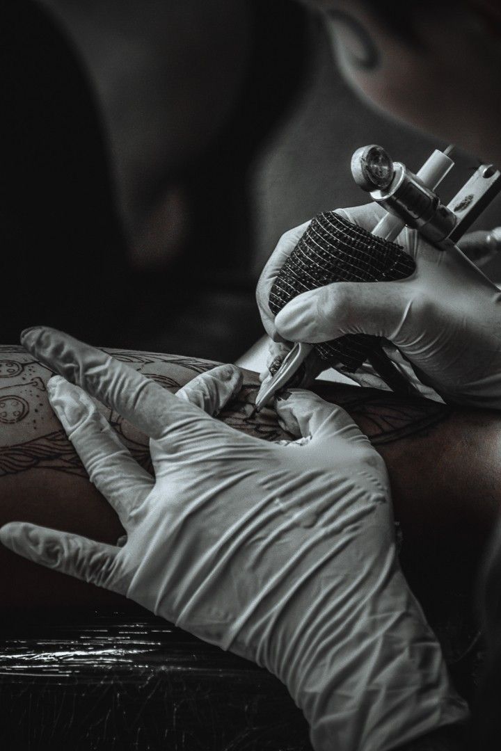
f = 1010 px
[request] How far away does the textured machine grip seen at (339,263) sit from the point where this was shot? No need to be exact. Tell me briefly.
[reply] 19 in.
